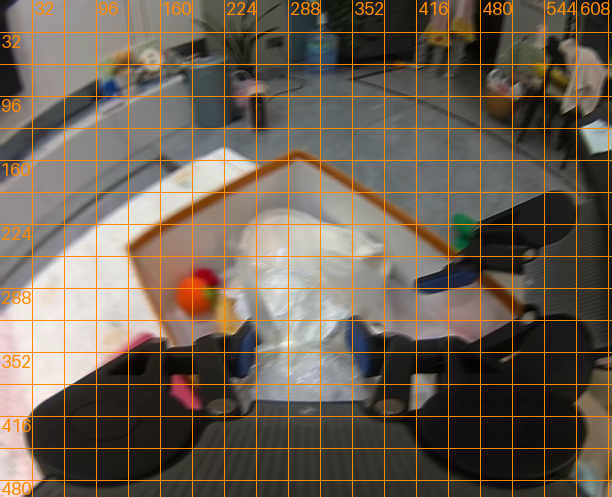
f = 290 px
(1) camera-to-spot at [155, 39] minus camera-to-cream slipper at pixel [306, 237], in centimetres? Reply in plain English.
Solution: Roughly 83.0 cm farther from the camera.
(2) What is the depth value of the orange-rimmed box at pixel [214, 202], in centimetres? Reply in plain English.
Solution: Its depth is about 26.2 cm.
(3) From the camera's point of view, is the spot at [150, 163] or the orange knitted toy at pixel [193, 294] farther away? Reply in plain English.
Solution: the spot at [150, 163]
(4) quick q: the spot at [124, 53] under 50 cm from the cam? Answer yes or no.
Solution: No
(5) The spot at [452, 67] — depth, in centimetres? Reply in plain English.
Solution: 212.9 cm from the camera.
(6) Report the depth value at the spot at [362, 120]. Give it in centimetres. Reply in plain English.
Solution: Looks like 142.2 cm.
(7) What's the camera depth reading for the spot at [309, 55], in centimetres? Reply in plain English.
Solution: 186.1 cm, roughly.
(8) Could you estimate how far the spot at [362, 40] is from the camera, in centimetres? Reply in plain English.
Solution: Looks like 187.3 cm.
